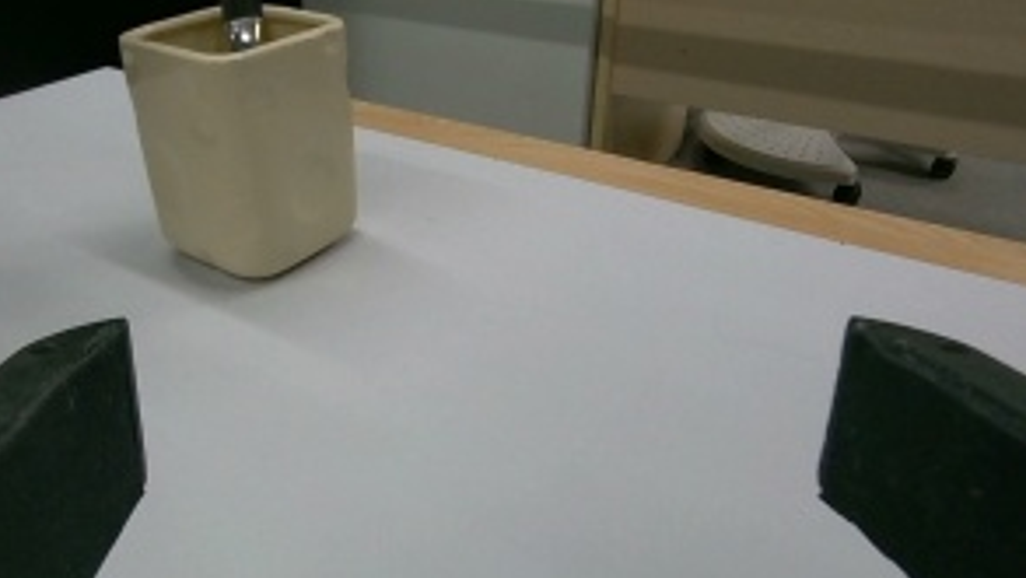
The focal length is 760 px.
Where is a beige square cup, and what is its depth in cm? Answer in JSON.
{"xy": [243, 117], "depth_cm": 30.7}
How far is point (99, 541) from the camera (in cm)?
8.4
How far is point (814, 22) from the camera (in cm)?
125.7
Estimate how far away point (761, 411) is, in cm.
27.4
